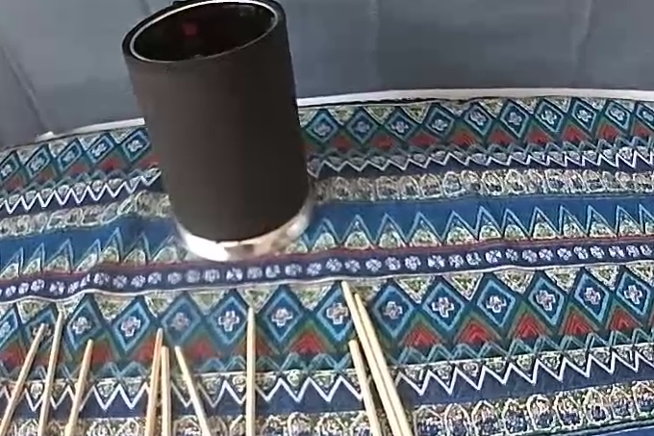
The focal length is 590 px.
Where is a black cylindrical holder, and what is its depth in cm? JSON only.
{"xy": [212, 73], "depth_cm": 32.9}
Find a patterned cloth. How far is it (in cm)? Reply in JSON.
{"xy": [601, 281], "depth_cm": 39.3}
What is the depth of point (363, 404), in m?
0.356
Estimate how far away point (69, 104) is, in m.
0.548
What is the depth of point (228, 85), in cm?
33.9
